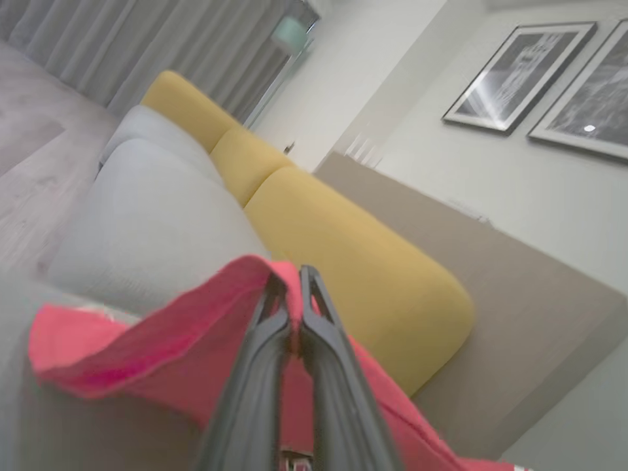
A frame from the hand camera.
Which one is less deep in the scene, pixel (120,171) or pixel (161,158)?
pixel (120,171)
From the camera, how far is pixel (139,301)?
approximately 479 mm
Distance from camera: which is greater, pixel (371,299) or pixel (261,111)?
pixel (261,111)
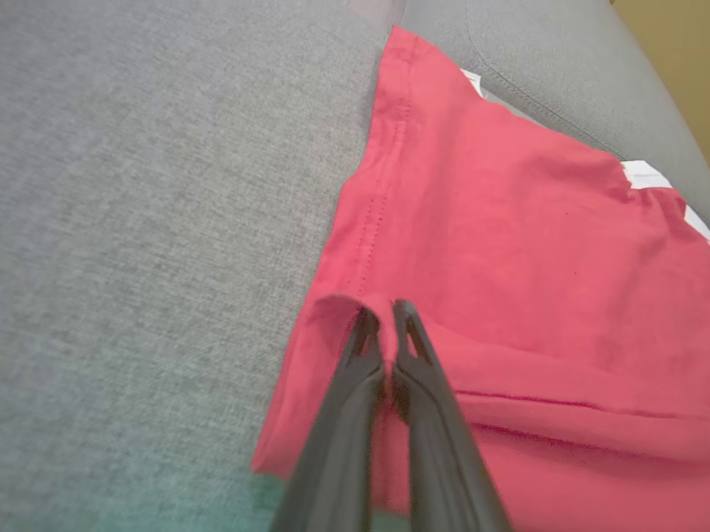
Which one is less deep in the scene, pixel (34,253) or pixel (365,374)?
pixel (365,374)
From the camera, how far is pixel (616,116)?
approximately 456 mm
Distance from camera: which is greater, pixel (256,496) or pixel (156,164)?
pixel (156,164)
